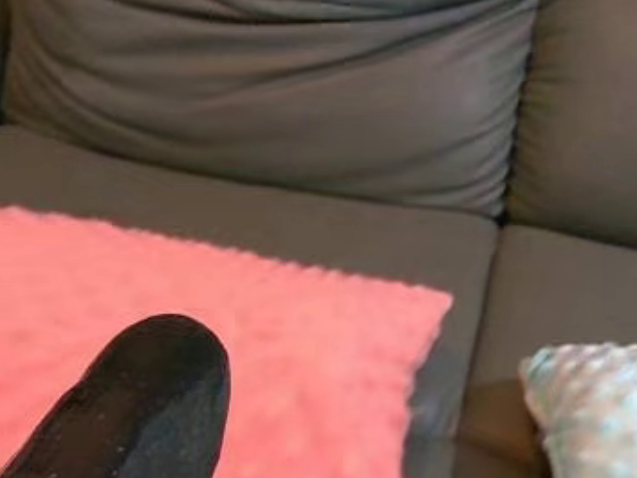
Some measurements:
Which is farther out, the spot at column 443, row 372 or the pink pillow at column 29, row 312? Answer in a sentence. Between the pink pillow at column 29, row 312 and the spot at column 443, row 372, the one that lies farther from the camera is the spot at column 443, row 372.
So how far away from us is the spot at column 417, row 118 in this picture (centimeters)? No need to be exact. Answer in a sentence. The spot at column 417, row 118 sits 75 centimeters from the camera.
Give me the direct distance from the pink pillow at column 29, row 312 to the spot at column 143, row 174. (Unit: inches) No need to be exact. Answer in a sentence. The distance of the pink pillow at column 29, row 312 from the spot at column 143, row 174 is about 16 inches.
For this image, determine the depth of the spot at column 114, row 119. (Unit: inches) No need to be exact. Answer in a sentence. Looking through the camera, the spot at column 114, row 119 is about 32 inches away.
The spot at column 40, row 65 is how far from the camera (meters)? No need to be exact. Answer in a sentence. The spot at column 40, row 65 is at a depth of 0.83 meters.
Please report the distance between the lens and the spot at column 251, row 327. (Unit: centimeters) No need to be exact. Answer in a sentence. From where the picture was taken, the spot at column 251, row 327 is about 41 centimeters away.
